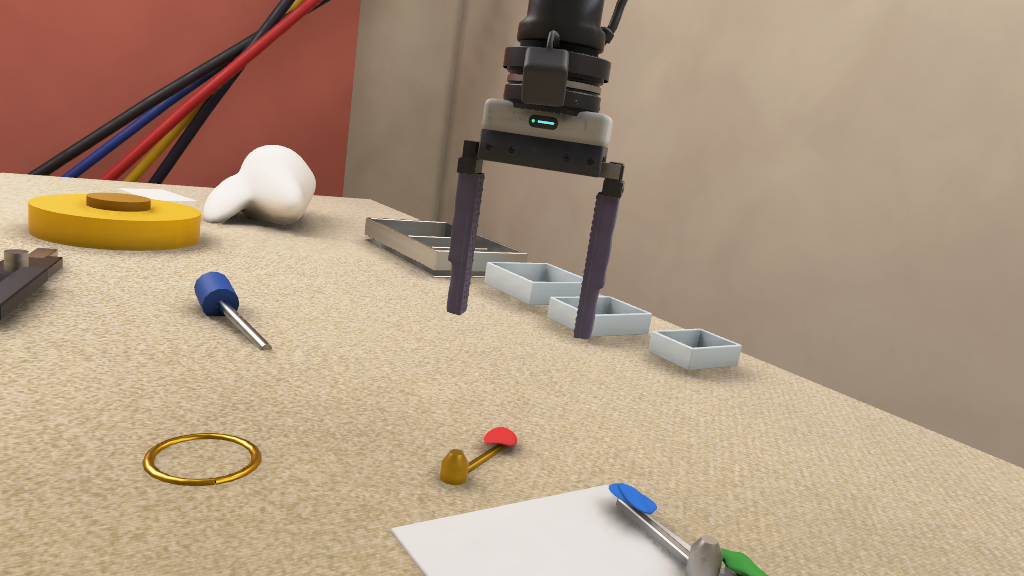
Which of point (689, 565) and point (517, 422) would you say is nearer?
point (689, 565)

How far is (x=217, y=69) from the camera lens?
2440 millimetres

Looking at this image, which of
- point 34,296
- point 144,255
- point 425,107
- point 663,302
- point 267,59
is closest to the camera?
point 34,296

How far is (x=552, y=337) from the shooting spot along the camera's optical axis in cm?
93.5

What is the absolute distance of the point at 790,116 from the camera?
1836 mm

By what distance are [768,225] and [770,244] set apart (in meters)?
0.050

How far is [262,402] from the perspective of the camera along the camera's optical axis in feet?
2.001

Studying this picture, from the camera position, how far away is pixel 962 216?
59.01 inches

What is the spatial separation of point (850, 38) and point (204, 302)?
1572mm

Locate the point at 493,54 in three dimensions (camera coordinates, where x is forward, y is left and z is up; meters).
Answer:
(3.000, 0.077, 0.970)

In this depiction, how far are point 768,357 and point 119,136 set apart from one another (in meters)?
2.120

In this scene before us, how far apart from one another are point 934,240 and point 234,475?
1.538 metres

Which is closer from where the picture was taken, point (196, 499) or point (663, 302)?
point (196, 499)

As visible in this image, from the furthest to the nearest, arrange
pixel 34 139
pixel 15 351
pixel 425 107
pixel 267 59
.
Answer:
1. pixel 425 107
2. pixel 267 59
3. pixel 34 139
4. pixel 15 351

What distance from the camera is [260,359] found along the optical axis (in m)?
0.707

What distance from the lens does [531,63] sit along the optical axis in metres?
0.383

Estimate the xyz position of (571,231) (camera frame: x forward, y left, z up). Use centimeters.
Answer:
(257.2, -21.2, 20.1)

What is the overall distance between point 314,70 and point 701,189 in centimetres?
164.6

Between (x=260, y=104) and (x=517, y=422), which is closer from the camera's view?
(x=517, y=422)

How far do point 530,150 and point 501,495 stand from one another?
9.54 inches

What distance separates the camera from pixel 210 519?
43.5cm

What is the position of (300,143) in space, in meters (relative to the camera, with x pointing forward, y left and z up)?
(2.903, 0.850, 0.581)

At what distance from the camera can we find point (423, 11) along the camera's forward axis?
3.117 metres
